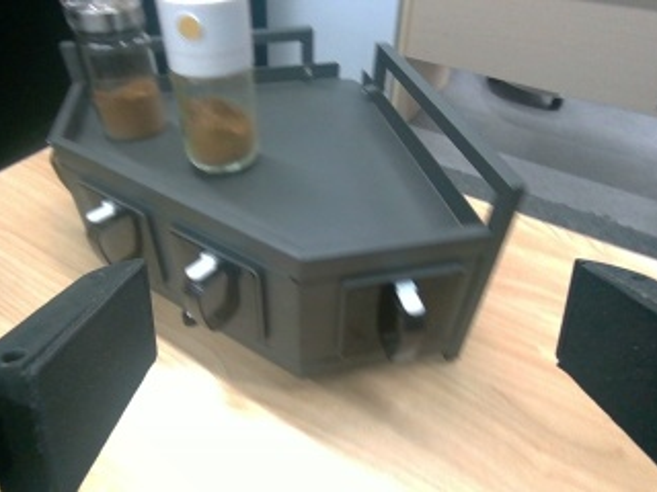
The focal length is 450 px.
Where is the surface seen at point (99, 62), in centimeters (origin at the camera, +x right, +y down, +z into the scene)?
(-18.5, -14.8, 35.3)

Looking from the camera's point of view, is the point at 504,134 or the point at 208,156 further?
the point at 504,134

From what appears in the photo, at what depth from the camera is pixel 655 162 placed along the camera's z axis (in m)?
1.852

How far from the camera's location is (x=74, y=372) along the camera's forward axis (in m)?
0.067

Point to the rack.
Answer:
(343, 234)

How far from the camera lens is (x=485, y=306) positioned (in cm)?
45.8

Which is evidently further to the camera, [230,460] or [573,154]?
[573,154]

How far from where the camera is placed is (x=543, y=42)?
1.403m

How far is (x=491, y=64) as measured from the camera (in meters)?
1.523

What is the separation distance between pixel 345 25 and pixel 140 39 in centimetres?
152.4

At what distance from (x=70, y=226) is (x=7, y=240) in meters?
0.071

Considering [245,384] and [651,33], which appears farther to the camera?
[651,33]

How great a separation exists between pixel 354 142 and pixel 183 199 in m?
0.180

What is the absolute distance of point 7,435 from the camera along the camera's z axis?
0.060 metres

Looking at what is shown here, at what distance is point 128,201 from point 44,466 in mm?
309

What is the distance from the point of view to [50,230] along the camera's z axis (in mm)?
529

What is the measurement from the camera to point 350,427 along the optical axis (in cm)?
36.4

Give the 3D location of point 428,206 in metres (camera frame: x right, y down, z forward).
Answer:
(0.078, -0.031, 0.352)
